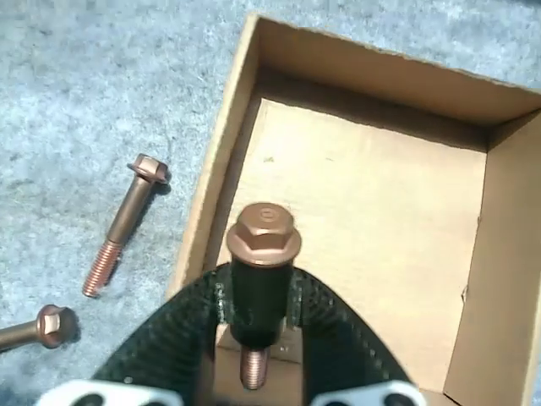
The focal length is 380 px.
### Does the spot at pixel (402, 316) lie farther from the camera than the copper bolt near (263, 234)? Yes or no?
yes

### Does the open cardboard box near (379, 73) lie farther from the camera than the dark sleeve near (258, 302)? Yes or no?
yes

### Does the box floor near (373, 194) lie farther from the camera than the spot at pixel (512, 299)? Yes or no?
yes

### Does the spot at pixel (414, 44) lie farther from the camera than the spot at pixel (211, 178)? Yes or no?
yes

### Can you tell how far the spot at pixel (421, 178) is from the camera?
Roughly 21.4 cm.

